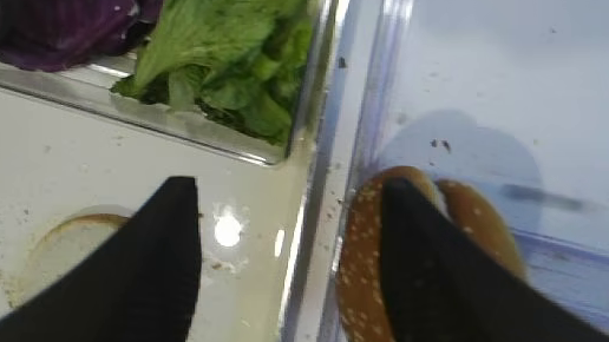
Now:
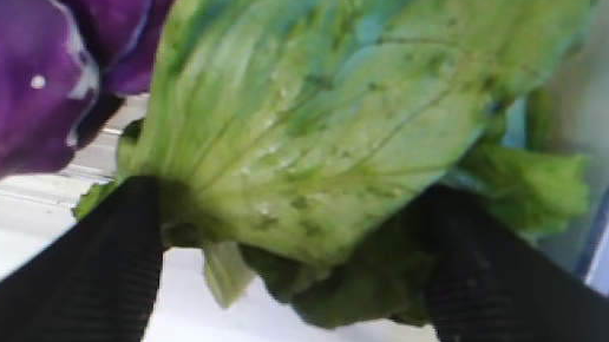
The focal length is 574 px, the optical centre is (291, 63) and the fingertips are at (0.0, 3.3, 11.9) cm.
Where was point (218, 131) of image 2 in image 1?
[184, 29]
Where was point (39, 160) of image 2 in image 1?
[107, 46]
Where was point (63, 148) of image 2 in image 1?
[119, 39]
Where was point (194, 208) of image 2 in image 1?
[170, 53]
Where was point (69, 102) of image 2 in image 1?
[126, 16]
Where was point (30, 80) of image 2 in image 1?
[114, 7]
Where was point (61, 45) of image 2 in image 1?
out of view
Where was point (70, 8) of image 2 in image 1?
out of view
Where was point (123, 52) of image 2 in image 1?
[149, 1]
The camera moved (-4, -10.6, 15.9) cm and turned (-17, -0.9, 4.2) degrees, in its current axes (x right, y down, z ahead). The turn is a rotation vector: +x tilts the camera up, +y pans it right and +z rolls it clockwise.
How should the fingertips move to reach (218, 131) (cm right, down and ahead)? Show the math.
Match in image 1: (184, 29)
Lens distortion: small
Without the rotation = (184, 29) rotated by (17, 0.9, -4.2) degrees = (178, -141)
Disparity in y = -141 - 131 = -272 px
Pixels from centre = -141 - 63 = -204 px
Depth = (focal length × move down - pixels from centre × move ahead) / disparity = (574 × (-10.6) - (-204) × 15.9) / (-272) = (-6084.4 - (-3243.6)) / (-272) = -2840.8 / (-272) = 10.4 cm
Right of the camera = (x - centre x) × depth / focal length = (218 - 291) × 10.4 / 574 = -1.3 cm
Down from the camera = (y - centre y) × depth / focal length = (131 - 63) × 10.4 / 574 = 1.2 cm
Offset = (right, down, depth) - fingertips = (-1.3, 1.2, 10.4) - (0.0, 3.3, 11.9) = (-1.3, -2.1, -1.5) cm
Between the fingers? no
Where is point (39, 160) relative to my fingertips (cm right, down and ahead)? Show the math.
Match in image 1: (107, 46)
Lens distortion: small
Without the rotation = (107, 46) rotated by (17, 0.9, -4.2) degrees = (101, -116)
Disparity in y = -116 - 160 = -276 px
Pixels from centre = -116 - 63 = -179 px
Depth = (focal length × move down - pixels from centre × move ahead) / disparity = (574 × (-10.6) - (-179) × 15.9) / (-276) = (-6084.4 - (-2846.1)) / (-276) = -3238.3 / (-276) = 11.7 cm
Right of the camera = (x - centre x) × depth / focal length = (39 - 291) × 11.7 / 574 = -5.1 cm
Down from the camera = (y - centre y) × depth / focal length = (160 - 63) × 11.7 / 574 = 2.0 cm
Offset = (right, down, depth) - fingertips = (-5.1, 2.0, 11.7) - (0.0, 3.3, 11.9) = (-5.1, -1.3, -0.2) cm
Between the fingers? no
